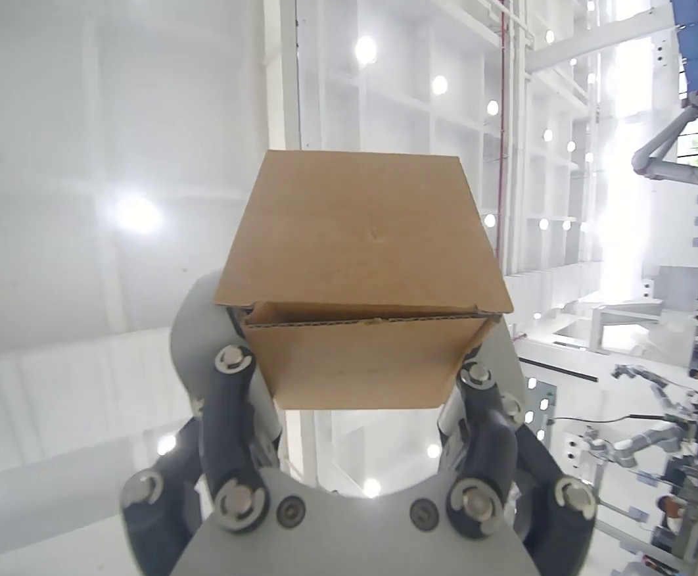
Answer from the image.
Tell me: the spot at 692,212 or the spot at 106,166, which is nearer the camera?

spot at 106,166

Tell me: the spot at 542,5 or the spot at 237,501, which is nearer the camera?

spot at 237,501

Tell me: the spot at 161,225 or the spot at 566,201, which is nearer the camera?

spot at 161,225

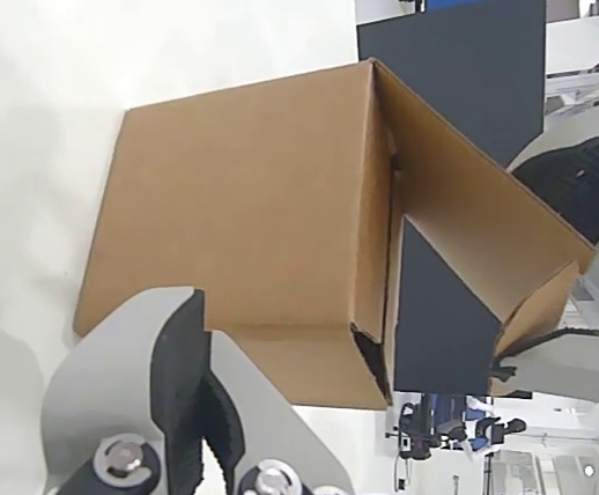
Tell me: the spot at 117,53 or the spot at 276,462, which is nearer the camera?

spot at 276,462

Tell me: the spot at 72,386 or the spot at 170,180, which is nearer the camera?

spot at 72,386

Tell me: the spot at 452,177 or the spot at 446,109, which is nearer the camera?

spot at 452,177

